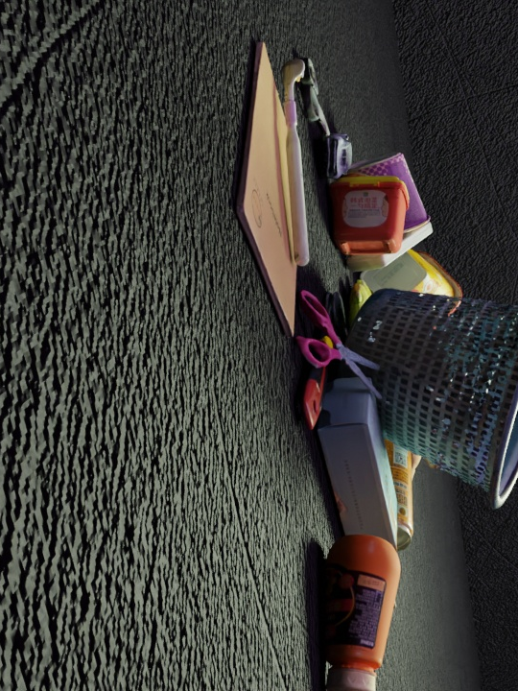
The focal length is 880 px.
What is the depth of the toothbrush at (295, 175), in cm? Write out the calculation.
Edges: (293, 59), (299, 265)
Physical size parallel to the image plane ≈ 18.0 cm
Size in pixels = √((299 − 293)² + (265 − 59)²) = 206 px
Depth = focal length × physical size ÷ size in pixels = 880 × 18.0 ÷ 206 = 76.9 cm
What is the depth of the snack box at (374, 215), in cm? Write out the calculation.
Edges: (364, 175), (364, 255)
Physical size parallel to the image plane ≈ 9.5 cm
Size in pixels = 255 − 175 = 80 px
Depth = focal length × physical size ÷ size in pixels = 880 × 9.5 ÷ 80 = 104.5 cm
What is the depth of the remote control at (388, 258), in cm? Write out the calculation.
Edges: (349, 269), (432, 232)
Physical size parallel to the image plane ≈ 11.9 cm
Size in pixels = √((432 − 349)² + (269 − 232)²) = 91 px
Depth = focal length × physical size ÷ size in pixels = 880 × 11.9 ÷ 91 = 115.1 cm
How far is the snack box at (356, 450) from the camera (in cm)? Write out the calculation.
Edges: (339, 378), (374, 536)
Physical size parallel to the image plane ≈ 16.1 cm
Size in pixels = √((374 − 339)² + (536 − 378)²) = 162 px
Depth = focal length × physical size ÷ size in pixels = 880 × 16.1 ÷ 162 = 87.5 cm
